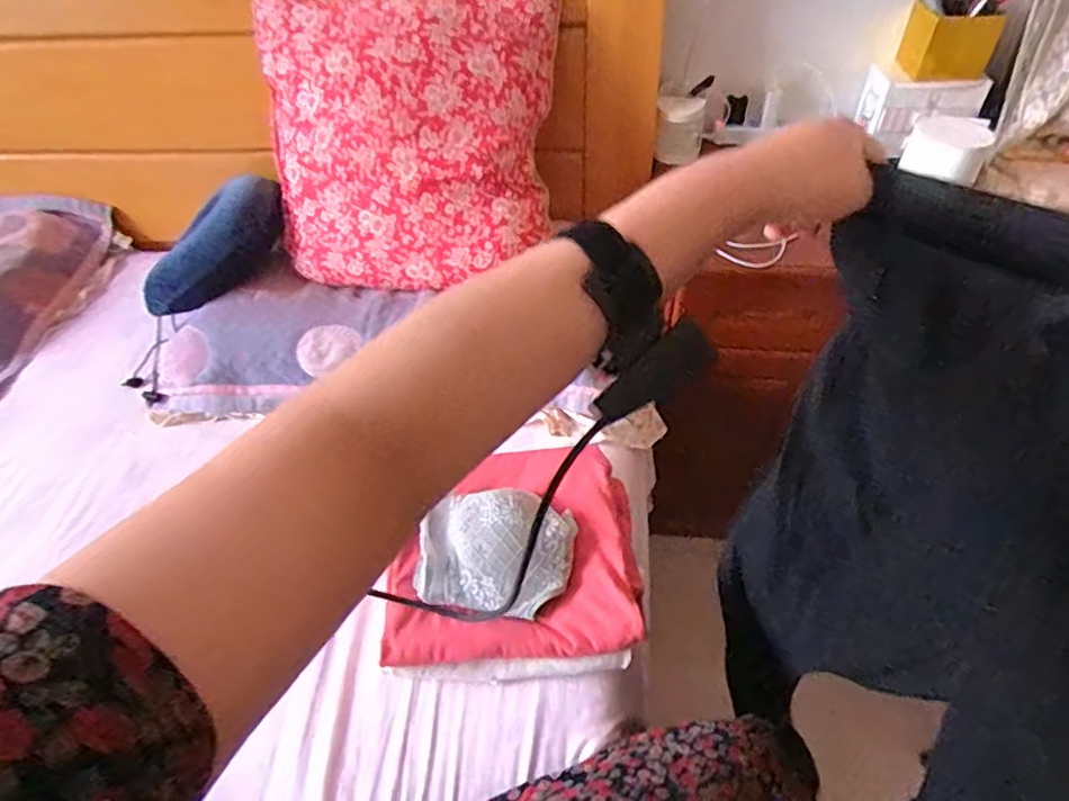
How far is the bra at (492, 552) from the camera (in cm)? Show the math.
Opposite edges: (418, 553), (573, 553)
True size ≈ 17.2 cm
Apparent size = 573 − 418 = 155 px
Focal length ≈ 630 px
Distance = focal length × true size / apparent size = 630 × 17.2 / 155 = 69.9 cm
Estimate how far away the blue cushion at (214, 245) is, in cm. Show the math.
Opposite edges: (272, 179), (158, 317)
True size ≈ 28.8 cm
Apparent size = √((272 − 158)² + (317 − 179)²) = 179 px
Distance = focal length × true size / apparent size = 630 × 28.8 / 179 = 101.4 cm
